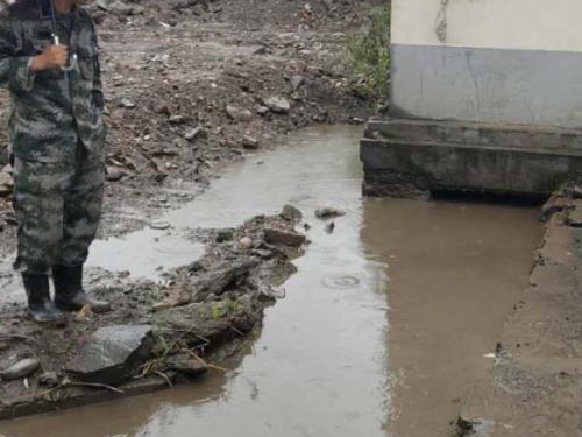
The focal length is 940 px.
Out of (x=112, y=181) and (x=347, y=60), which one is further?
(x=347, y=60)

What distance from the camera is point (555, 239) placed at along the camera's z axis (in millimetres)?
5927

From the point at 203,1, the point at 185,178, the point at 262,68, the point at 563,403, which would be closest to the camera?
the point at 563,403

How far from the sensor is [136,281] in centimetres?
573

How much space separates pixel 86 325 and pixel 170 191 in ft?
10.4

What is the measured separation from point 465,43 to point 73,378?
4308mm

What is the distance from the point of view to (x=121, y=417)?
4.27 metres

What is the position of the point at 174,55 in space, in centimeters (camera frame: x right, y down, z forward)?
(-151, -212, 1232)

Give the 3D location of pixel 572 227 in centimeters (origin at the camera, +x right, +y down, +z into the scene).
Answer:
(187, 7, 615)

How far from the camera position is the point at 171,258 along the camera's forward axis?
6278mm

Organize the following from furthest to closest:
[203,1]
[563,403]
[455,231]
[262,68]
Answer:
[203,1] → [262,68] → [455,231] → [563,403]

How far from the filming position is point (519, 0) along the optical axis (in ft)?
23.3

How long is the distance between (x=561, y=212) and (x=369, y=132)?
1.84 metres

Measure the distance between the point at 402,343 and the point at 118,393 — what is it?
1.45 metres

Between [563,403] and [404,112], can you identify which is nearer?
[563,403]

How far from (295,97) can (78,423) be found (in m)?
7.36

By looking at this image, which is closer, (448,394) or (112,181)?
(448,394)

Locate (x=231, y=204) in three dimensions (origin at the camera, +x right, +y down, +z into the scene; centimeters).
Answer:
(-47, -12, 757)

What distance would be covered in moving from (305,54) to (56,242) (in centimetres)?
889

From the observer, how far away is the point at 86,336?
4684mm

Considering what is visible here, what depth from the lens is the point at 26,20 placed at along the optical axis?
14.3 ft

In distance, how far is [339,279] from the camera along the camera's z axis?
19.4 feet

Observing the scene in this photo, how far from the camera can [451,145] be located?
24.1ft
